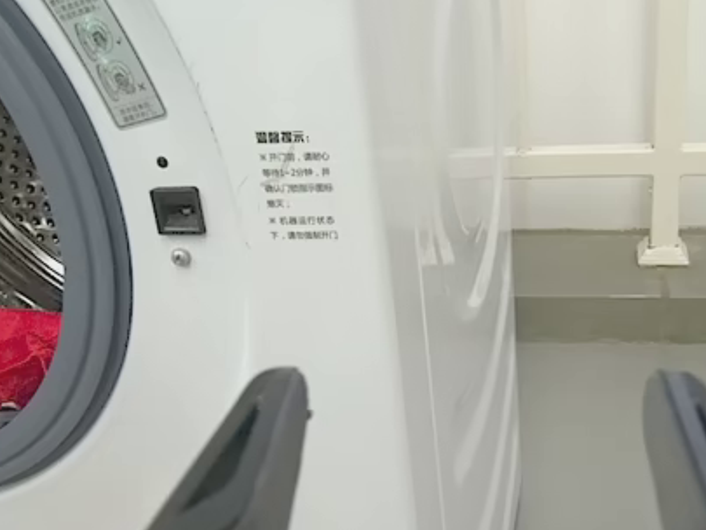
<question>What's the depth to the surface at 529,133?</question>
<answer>It's about 111.3 centimeters away.</answer>
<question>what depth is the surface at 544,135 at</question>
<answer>About 111.9 centimeters from the camera.</answer>
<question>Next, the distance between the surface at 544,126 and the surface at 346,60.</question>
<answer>roughly 85.6 centimeters</answer>
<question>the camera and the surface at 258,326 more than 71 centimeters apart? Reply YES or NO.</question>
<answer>NO</answer>
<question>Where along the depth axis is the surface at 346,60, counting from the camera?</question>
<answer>Approximately 30.8 centimeters.</answer>
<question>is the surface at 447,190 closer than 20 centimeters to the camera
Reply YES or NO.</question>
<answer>NO</answer>
